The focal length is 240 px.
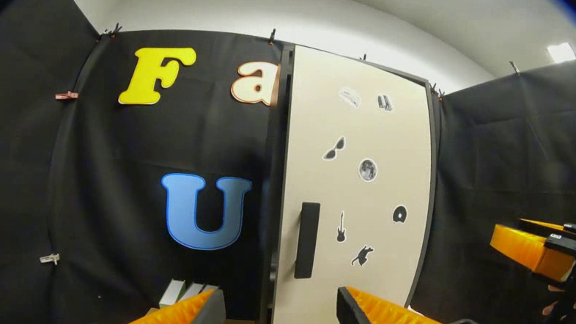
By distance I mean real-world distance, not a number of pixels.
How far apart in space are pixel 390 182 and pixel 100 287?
41.72 inches

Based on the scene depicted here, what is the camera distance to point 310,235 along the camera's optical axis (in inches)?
13.95

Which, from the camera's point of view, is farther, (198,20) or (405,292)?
(198,20)

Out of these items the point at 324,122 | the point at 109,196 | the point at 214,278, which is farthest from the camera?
the point at 214,278

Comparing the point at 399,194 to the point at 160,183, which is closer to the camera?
the point at 399,194

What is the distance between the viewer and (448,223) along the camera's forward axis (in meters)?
0.967

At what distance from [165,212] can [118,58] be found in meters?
0.760

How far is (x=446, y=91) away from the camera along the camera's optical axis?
3.792ft

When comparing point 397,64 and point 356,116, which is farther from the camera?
point 397,64

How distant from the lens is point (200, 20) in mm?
845

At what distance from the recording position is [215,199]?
0.797 metres

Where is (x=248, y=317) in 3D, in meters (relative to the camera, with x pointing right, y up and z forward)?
(-0.165, -0.757, 0.789)

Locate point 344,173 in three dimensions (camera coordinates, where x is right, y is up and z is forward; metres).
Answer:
(0.098, -0.021, 0.393)

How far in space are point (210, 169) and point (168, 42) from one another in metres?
0.646

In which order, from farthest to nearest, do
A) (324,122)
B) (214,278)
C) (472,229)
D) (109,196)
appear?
(472,229), (214,278), (109,196), (324,122)

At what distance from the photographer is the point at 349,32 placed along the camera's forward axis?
107.4cm

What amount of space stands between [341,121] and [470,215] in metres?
1.100

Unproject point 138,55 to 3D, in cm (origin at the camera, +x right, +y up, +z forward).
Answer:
(-60.3, 52.0, 72.7)

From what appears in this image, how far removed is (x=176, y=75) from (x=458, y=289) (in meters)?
1.868

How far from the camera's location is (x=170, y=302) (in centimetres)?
40.6

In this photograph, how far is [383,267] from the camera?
0.406 meters

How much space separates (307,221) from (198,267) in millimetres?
642

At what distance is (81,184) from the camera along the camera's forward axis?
59.4 cm
